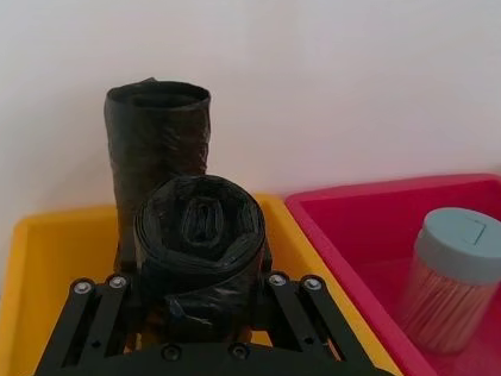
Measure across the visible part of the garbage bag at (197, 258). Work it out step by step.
Real span ≈ 4.0 cm
Edge pixels: (137, 258), (262, 258)
Span in the image = 262 − 137 = 125 px
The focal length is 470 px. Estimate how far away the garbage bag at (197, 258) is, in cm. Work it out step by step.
Distance = focal length × real span / span in the image = 470 × 4.0 / 125 = 15.0 cm
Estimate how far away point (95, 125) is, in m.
0.298
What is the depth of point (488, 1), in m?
0.328
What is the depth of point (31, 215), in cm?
31.4
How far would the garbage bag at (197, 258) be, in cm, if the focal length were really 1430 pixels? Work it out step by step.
Distance = focal length × real span / span in the image = 1430 × 4.0 / 125 = 45.8 cm
